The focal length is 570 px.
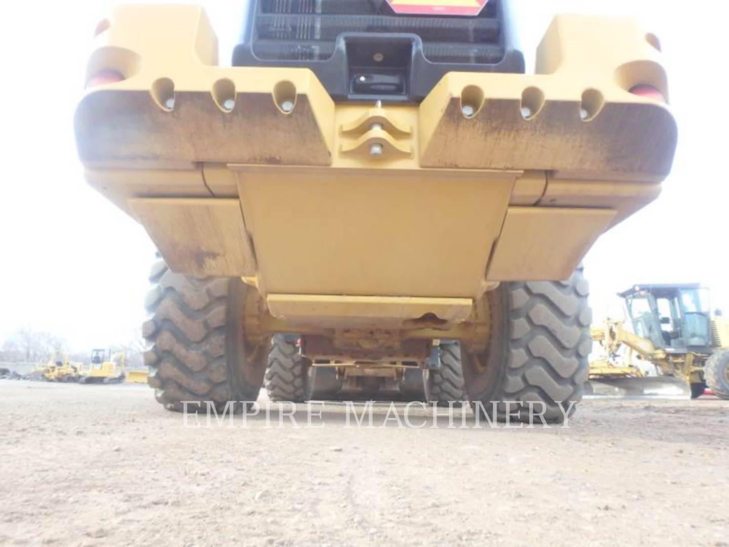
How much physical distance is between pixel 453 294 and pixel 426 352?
1466 millimetres

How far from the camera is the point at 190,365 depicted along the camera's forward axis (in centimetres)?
296

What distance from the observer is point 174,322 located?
2936mm

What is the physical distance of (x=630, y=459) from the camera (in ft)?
6.16

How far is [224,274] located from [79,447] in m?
0.79

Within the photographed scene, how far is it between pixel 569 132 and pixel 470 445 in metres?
1.15

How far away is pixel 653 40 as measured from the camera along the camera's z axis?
1883mm

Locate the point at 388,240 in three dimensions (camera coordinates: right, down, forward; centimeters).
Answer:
(9, -12, 208)

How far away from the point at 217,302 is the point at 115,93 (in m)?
1.44

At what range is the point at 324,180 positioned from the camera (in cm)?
189

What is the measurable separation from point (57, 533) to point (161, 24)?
5.03 feet

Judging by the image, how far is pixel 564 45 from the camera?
1816 mm

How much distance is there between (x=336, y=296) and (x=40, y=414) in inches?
91.1

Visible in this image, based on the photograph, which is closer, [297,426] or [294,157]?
[294,157]

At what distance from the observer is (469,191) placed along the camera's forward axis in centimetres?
193

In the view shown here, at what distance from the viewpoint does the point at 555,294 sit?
9.79 feet

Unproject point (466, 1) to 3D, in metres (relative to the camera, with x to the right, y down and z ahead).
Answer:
(0.37, -1.00, 2.10)

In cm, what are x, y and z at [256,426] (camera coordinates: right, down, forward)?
(-50, 71, 263)

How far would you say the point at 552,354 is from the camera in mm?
2949

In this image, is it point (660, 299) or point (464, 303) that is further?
point (660, 299)

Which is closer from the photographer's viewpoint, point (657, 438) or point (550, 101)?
point (550, 101)

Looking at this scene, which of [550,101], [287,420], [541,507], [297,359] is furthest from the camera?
[297,359]

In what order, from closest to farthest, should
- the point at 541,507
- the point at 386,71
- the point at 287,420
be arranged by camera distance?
the point at 541,507 → the point at 386,71 → the point at 287,420
